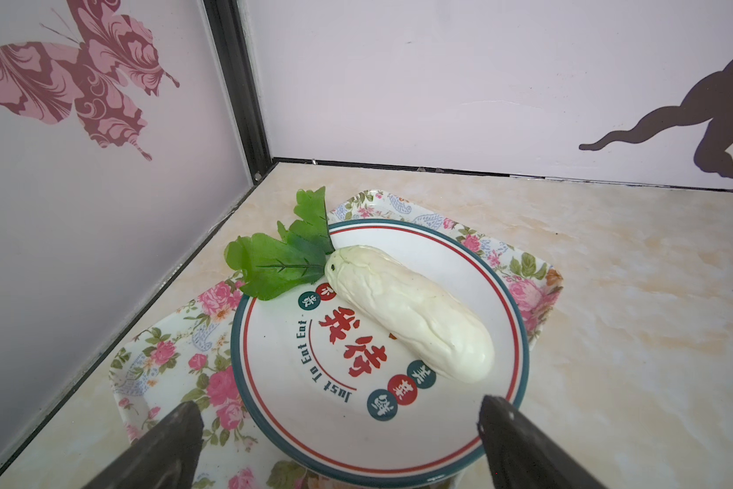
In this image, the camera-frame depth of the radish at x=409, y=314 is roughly 0.18 meters.
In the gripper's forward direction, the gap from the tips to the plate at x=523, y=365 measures 0.07 meters.
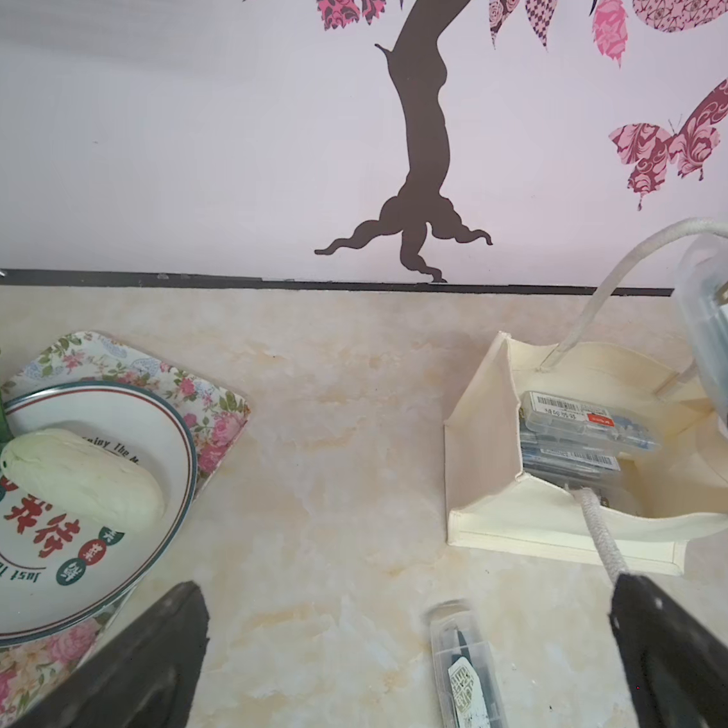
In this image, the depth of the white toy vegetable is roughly 0.32 meters.
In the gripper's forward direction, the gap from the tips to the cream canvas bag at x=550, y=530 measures 0.21 meters.
